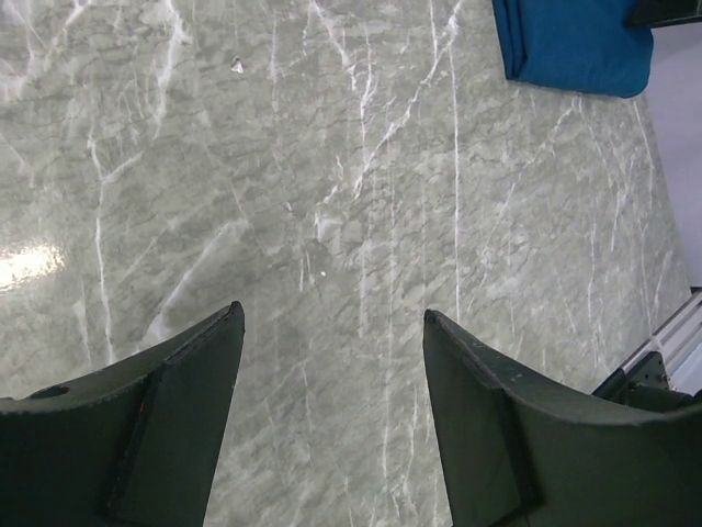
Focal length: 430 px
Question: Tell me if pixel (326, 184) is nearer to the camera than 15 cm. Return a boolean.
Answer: false

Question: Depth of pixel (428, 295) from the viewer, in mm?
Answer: 379

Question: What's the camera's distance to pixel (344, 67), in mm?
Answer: 347

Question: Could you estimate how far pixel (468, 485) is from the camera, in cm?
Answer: 9.6

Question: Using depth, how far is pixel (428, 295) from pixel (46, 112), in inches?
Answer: 11.8

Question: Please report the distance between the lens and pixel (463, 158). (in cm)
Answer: 41.1

